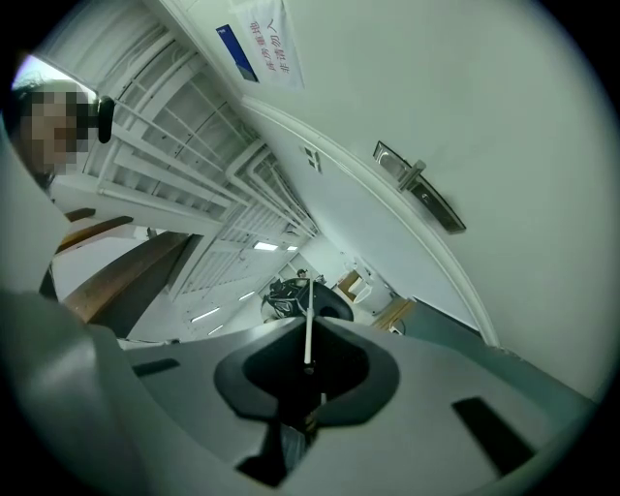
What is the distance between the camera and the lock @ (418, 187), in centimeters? About 32.7 cm
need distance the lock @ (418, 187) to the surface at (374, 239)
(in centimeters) About 84.1 cm
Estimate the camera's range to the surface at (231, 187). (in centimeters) About 160.0 cm
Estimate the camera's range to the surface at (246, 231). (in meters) About 2.610 m
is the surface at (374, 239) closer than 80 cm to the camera No
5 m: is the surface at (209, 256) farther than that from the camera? No
